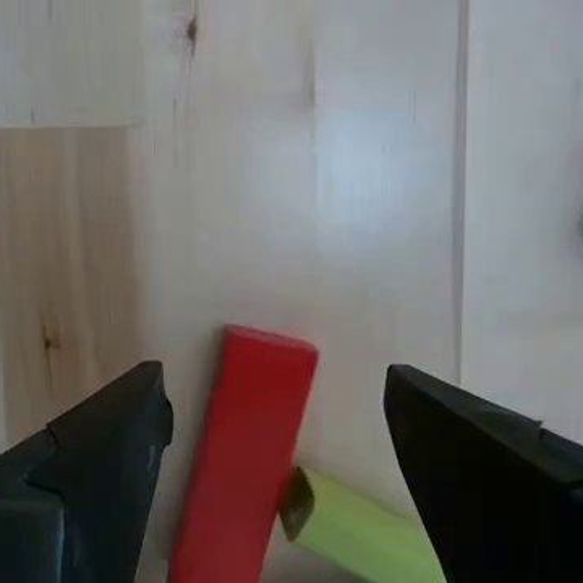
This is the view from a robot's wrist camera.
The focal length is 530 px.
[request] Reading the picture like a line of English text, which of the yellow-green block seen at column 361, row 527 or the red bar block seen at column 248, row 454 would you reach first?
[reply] the red bar block
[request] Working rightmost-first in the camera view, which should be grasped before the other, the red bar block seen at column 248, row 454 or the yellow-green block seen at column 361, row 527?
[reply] the yellow-green block
